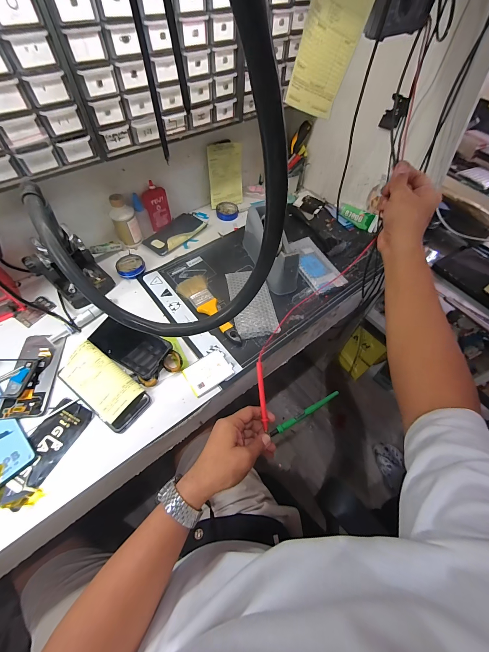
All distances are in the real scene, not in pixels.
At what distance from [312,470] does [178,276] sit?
961mm

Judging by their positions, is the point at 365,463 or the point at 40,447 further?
the point at 365,463

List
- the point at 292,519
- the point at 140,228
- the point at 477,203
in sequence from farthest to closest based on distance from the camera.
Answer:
the point at 477,203 > the point at 140,228 > the point at 292,519

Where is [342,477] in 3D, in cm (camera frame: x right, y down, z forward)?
(40.7, 62.5, 109.2)

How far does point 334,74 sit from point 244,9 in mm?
302

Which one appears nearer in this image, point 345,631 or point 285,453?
point 345,631

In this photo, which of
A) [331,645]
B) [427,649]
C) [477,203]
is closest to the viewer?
[427,649]

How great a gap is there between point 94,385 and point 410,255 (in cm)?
53.7

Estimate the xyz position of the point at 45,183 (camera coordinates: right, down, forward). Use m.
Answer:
(-0.408, -0.290, 0.540)

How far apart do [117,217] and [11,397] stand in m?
0.405

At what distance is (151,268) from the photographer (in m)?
0.625

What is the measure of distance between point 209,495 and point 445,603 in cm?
24.4

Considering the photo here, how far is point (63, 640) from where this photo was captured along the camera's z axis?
0.269 metres

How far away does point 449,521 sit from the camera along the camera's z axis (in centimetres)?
22.6

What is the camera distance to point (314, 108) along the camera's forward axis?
381 mm

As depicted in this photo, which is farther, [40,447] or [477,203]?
[477,203]

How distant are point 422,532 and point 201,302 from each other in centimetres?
47.2

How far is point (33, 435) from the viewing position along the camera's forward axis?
42.7 centimetres

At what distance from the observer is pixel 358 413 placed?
121.7cm

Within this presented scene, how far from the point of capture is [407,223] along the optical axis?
0.377 metres

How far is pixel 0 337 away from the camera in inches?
20.40

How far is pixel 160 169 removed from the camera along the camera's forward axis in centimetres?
63.1

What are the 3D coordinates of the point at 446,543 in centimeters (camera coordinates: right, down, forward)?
(15.3, 16.5, 20.1)
